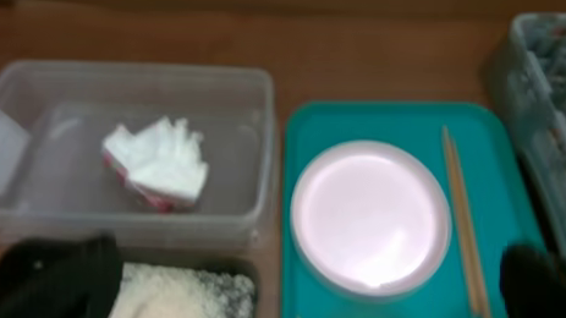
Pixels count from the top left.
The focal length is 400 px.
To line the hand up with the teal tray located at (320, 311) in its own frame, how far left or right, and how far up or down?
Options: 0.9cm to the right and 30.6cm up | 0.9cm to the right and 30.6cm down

0.9cm to the right and 30.6cm down

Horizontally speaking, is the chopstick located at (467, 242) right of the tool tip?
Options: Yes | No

Yes

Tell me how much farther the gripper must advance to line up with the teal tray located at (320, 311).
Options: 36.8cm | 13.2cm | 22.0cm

22.0cm

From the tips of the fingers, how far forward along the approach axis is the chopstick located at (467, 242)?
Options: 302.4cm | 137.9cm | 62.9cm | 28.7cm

28.7cm

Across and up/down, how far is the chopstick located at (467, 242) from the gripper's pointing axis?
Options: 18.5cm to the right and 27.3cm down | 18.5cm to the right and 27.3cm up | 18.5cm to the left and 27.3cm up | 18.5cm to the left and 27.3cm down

18.5cm to the right and 27.3cm down

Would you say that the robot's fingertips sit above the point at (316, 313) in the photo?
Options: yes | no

yes

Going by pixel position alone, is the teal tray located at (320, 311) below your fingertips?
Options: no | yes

yes

